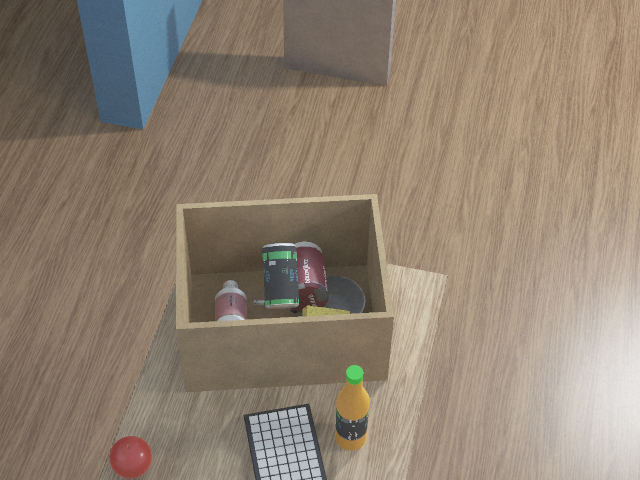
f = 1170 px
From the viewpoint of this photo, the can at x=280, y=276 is 7 ft away.
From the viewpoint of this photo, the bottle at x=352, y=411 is 7 ft away.
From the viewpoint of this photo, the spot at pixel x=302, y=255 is 8 ft away.
